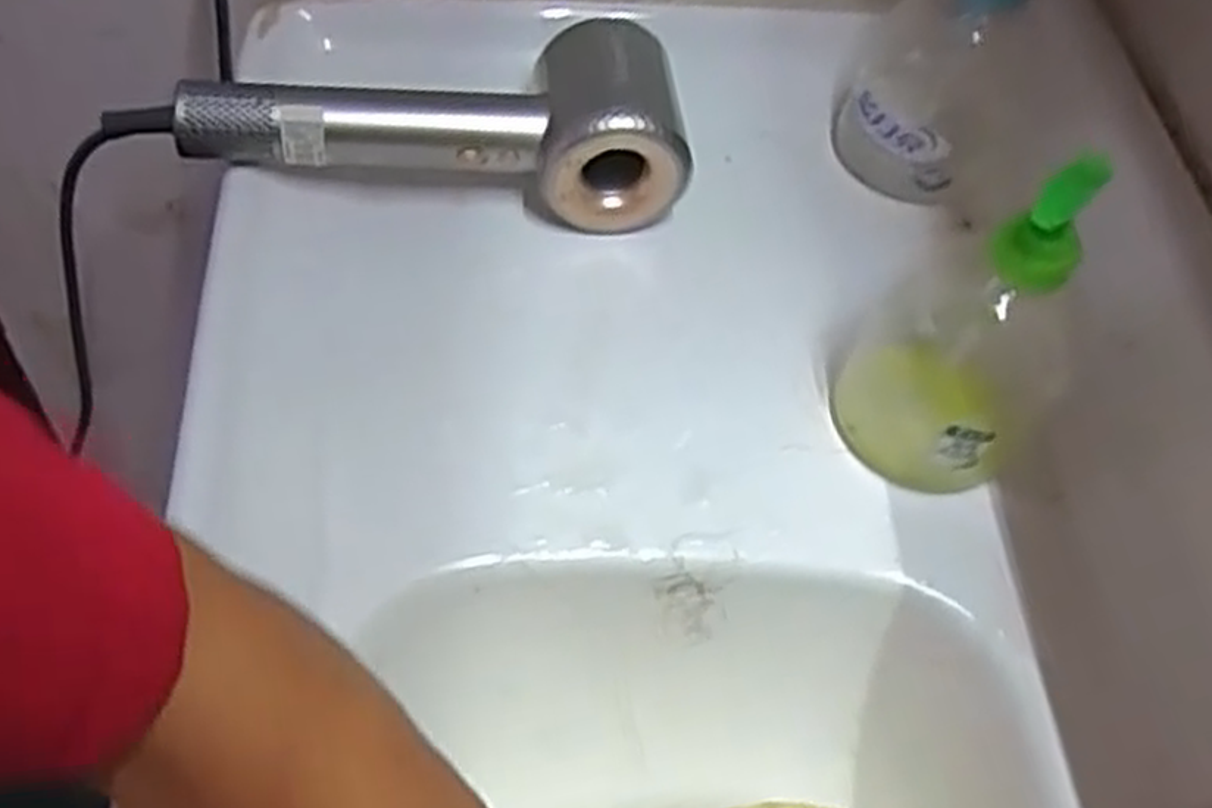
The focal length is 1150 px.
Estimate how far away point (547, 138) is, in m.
0.556
